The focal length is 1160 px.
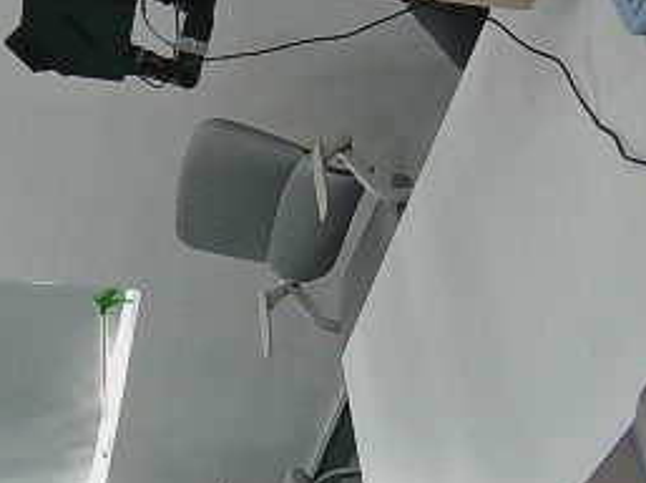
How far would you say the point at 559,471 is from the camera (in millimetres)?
1155

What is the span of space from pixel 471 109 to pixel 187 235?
4.983 feet

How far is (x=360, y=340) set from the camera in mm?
1795

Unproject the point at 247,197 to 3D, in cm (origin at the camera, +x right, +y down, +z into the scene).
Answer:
(-18.2, -10.5, 279.7)

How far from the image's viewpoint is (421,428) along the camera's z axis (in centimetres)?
151.6

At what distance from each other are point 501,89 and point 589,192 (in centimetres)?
26.0

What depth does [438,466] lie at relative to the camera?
4.752ft

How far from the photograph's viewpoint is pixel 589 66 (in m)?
1.185

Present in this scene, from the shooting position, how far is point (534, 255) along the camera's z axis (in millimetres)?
1257

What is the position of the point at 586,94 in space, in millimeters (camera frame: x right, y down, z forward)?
(257, -143, 1178)

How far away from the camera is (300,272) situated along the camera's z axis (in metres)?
2.861

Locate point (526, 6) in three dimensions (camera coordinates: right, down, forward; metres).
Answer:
(0.219, -0.253, 1.306)

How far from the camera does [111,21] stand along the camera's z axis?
1.261 m

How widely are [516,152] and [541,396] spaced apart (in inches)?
11.16

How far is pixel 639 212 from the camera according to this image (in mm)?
1063
